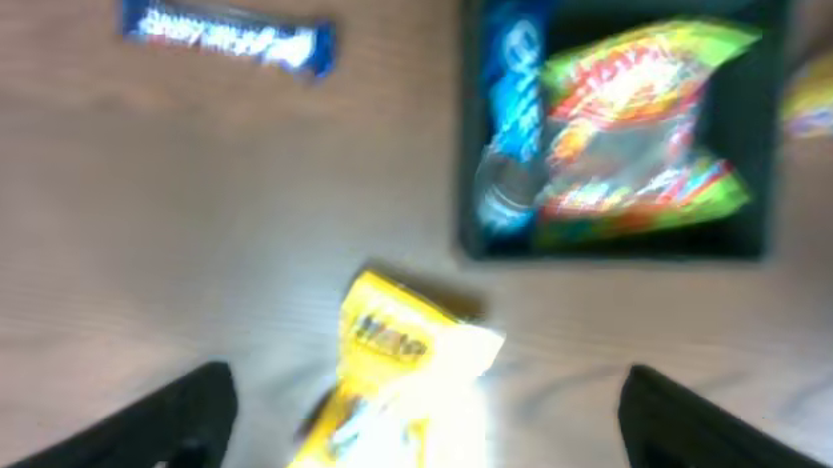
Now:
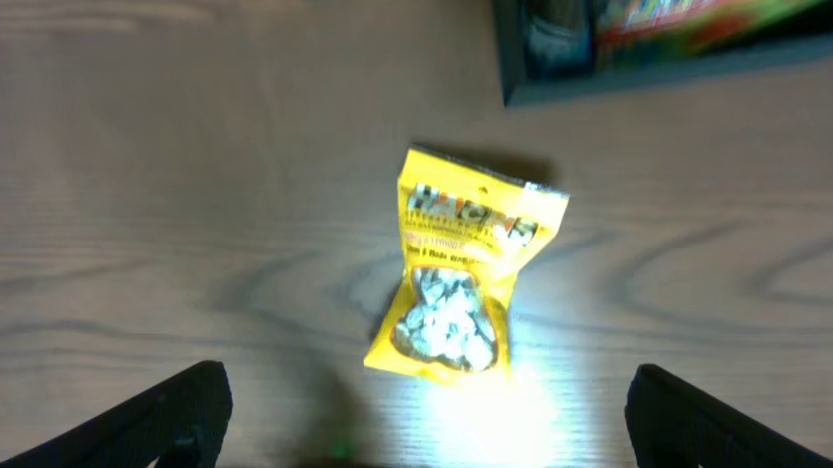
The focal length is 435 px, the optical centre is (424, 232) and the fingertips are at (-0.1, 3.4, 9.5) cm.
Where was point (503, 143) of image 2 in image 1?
[447, 273]
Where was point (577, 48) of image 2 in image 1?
[523, 219]
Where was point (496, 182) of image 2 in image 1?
[436, 313]
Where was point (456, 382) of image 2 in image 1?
out of view
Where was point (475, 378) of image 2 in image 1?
out of view
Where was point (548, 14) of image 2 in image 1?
[503, 186]
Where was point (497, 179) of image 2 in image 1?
[437, 311]
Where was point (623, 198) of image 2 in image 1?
[542, 334]
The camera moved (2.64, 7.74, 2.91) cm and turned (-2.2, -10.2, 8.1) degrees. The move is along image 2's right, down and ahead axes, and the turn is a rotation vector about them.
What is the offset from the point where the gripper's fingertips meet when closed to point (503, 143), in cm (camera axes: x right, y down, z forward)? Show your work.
Same point in image 1: (447, 273)
Lens distortion: small
With the camera's turn undone = (447, 273) rotated by (2.2, 10.2, -8.1) degrees = (530, 248)
Disparity in y = 248 - 143 = 105 px
Pixels from centre = 248 - 232 = 16 px
Depth = (focal length * move down - pixels from centre * move ahead) / disparity = (435 * 7.74 - 16 * 2.91) / 105 = (3366.9 - 46.56) / 105 = 3320.34 / 105 = 31.6 cm
Right of the camera = (x - centre x) * depth / focal length = (503 - 424) * 31.6 / 435 = 5.7 cm
Down from the camera = (y - centre y) * depth / focal length = (143 - 232) * 31.6 / 435 = -6.5 cm
Offset = (right, down, depth) - fingertips = (5.7, -6.5, 31.6) - (-0.1, 3.4, 9.5) = (5.8, -9.9, 22.1) cm
Is that point where the fingertips would close? no
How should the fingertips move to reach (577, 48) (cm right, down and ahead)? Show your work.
Same point in image 1: (523, 219)
Lens distortion: small
With the camera's turn undone = (523, 219) rotated by (2.2, 10.2, -8.1) degrees = (605, 181)
Disparity in y = 181 - 48 = 133 px
Pixels from centre = 181 - 232 = -51 px
Depth = (focal length * move down - pixels from centre * move ahead) / disparity = (435 * 7.74 - (-51) * 2.91) / 133 = (3366.9 - (-148.41)) / 133 = 3515.31 / 133 = 26.4 cm
Right of the camera = (x - centre x) * depth / focal length = (577 - 424) * 26.4 / 435 = 9.3 cm
Down from the camera = (y - centre y) * depth / focal length = (48 - 232) * 26.4 / 435 = -11.2 cm
Offset = (right, down, depth) - fingertips = (9.3, -11.2, 26.4) - (-0.1, 3.4, 9.5) = (9.4, -14.6, 16.9) cm
Is that point where the fingertips would close? no
